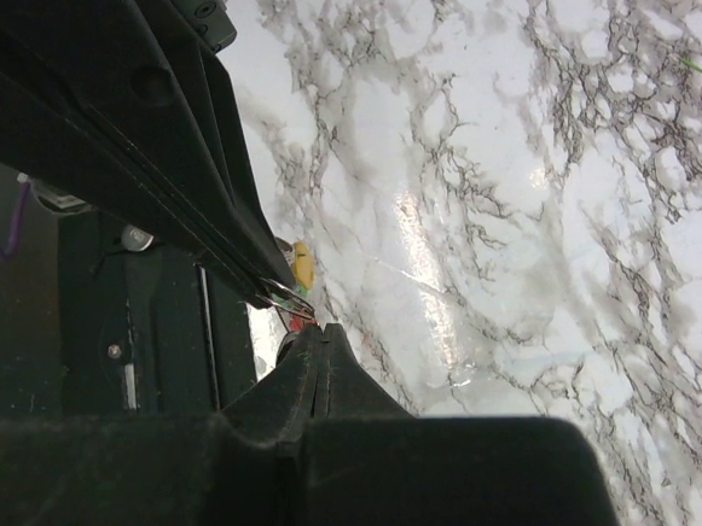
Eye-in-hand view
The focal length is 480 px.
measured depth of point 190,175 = 11 cm
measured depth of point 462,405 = 35 cm
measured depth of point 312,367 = 11 cm
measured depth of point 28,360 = 39 cm
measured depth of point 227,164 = 15 cm
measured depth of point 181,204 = 12 cm
